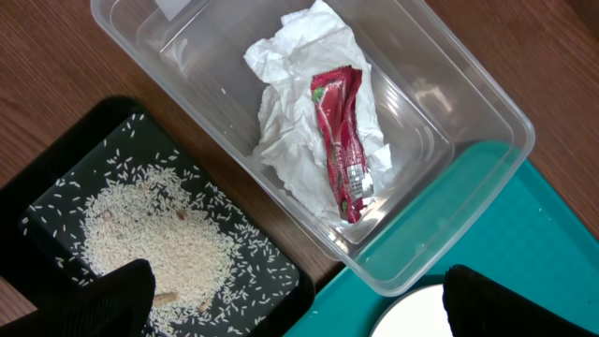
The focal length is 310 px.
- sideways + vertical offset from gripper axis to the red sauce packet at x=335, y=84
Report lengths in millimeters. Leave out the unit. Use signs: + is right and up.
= (31, 20)
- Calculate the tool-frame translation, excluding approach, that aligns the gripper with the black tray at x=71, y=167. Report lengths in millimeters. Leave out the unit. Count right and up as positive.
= (-227, -57)
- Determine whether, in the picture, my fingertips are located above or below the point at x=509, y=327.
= Above.
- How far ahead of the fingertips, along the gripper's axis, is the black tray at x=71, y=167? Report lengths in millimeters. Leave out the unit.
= 197
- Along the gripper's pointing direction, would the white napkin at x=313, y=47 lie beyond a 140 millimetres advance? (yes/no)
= Yes.
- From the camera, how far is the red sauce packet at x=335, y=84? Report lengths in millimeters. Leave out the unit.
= 273
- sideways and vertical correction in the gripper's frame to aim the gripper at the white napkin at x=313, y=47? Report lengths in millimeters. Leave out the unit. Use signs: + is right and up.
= (12, 50)
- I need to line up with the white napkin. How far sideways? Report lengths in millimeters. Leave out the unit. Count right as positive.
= 12
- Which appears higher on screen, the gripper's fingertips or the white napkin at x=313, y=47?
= The white napkin at x=313, y=47.
